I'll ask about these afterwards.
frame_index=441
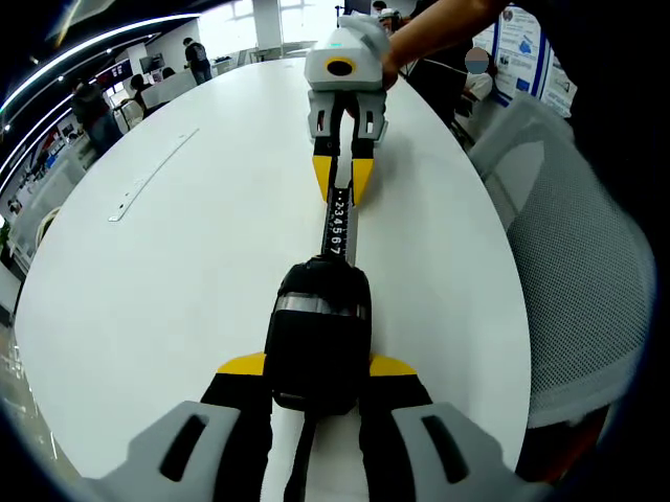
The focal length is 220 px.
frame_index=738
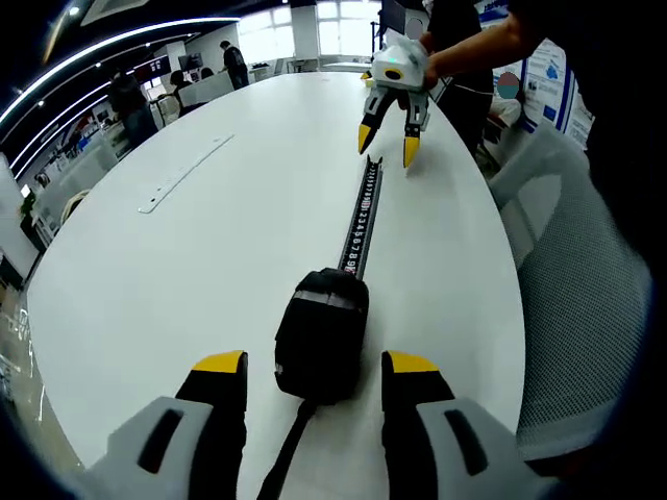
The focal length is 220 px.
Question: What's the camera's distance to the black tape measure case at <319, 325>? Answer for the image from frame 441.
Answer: ~8.5 cm

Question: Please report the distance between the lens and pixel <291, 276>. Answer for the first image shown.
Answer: ~9.8 cm

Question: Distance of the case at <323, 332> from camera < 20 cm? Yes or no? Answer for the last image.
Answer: Yes

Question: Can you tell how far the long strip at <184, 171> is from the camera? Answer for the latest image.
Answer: ~37.5 cm

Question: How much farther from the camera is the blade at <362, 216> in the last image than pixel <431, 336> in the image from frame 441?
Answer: 9.7 cm

